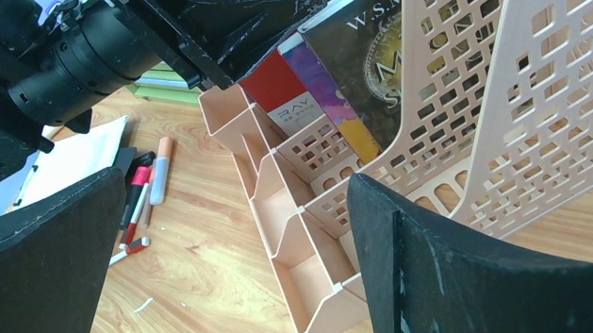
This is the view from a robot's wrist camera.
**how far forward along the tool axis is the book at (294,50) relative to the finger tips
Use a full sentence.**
Moving straight along its axis, the tool tip reaches the level of the book at (294,50) after 17.2 cm.

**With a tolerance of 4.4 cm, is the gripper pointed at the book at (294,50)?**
no

